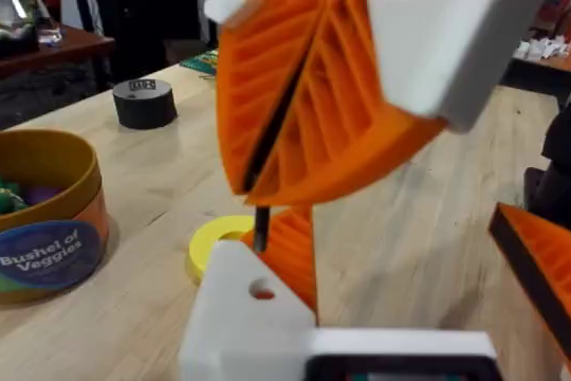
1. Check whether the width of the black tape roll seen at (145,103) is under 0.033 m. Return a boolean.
False
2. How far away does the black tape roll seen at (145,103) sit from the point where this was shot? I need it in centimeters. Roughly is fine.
56
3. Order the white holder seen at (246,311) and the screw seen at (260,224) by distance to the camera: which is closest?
white holder
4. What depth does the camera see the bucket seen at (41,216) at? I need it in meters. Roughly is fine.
0.28
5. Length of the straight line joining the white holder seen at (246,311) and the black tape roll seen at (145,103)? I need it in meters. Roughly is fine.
0.54
